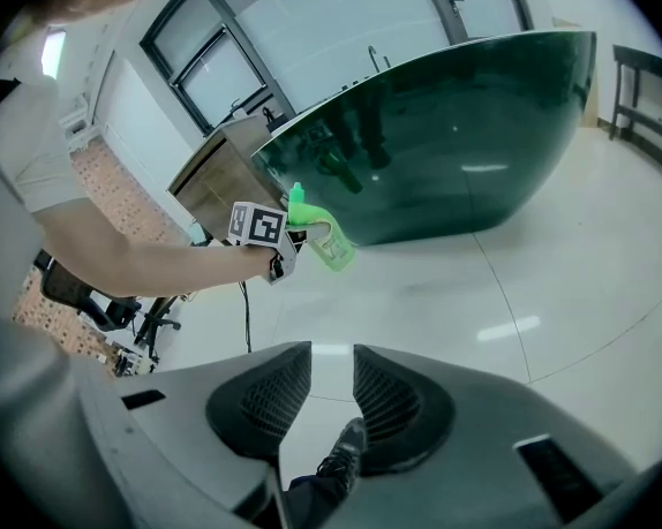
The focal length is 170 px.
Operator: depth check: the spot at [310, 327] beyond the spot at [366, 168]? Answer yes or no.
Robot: yes
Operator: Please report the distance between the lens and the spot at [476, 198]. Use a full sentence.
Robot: The spot at [476, 198] lies at roughly 14.9 inches from the camera.
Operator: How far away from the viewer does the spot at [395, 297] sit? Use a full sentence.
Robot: The spot at [395, 297] is at a depth of 20.5 inches.
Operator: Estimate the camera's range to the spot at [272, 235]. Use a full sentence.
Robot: The spot at [272, 235] has a depth from the camera of 11.6 inches.
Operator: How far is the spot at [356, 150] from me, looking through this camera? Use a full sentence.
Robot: The camera is separated from the spot at [356, 150] by 13.7 inches.
